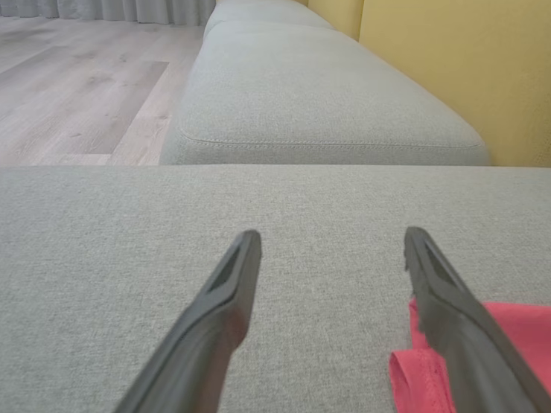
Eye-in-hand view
The distance from the camera to the spot at (502, 274) is 10 inches.
The z-distance from the camera to the spot at (327, 204) is 13 inches.
In terms of distance to the camera, between the spot at (22, 94) and the spot at (18, 307) the larger belongs to the spot at (22, 94).
The spot at (173, 200) appears at a camera distance of 13 inches.
The camera sees the spot at (286, 210) at a depth of 12 inches.
The camera depth at the spot at (25, 231) is 12 inches.
A string stretched from the spot at (18, 307) to the spot at (502, 274) would measure 12 inches.
